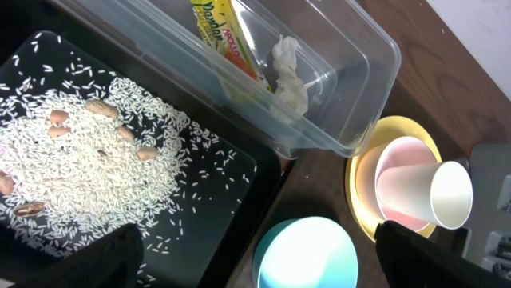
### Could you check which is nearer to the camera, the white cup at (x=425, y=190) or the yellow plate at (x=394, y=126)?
The white cup is nearer the lens.

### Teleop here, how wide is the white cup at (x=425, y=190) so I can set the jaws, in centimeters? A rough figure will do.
The white cup at (x=425, y=190): about 7 cm.

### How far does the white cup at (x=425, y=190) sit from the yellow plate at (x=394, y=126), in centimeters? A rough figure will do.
Around 11 cm.

